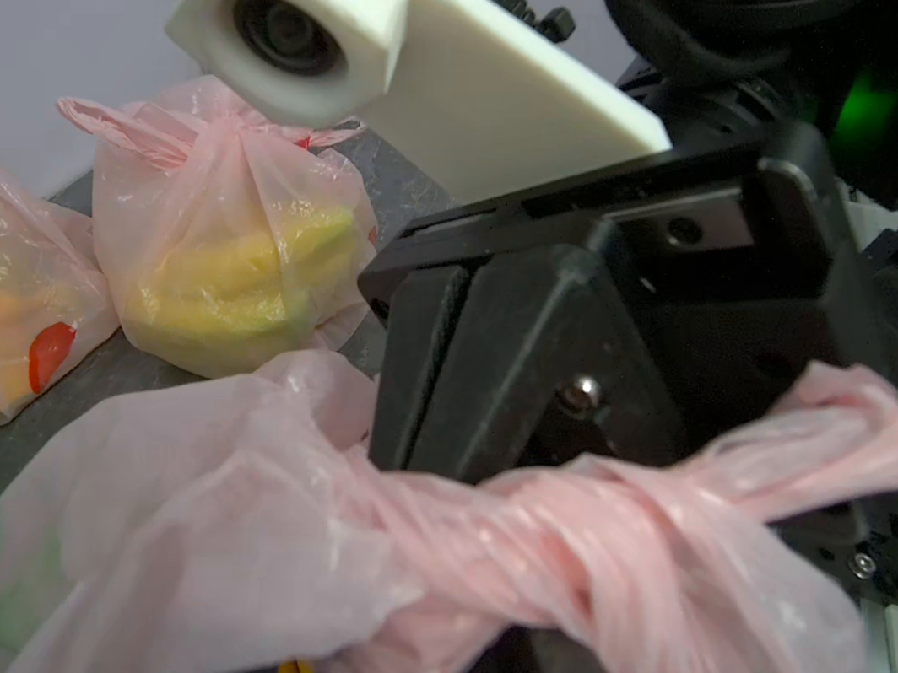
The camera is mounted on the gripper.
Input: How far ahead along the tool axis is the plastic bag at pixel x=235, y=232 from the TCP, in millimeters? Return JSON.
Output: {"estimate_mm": 309}
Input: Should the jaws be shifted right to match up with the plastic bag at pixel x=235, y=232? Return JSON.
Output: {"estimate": false}
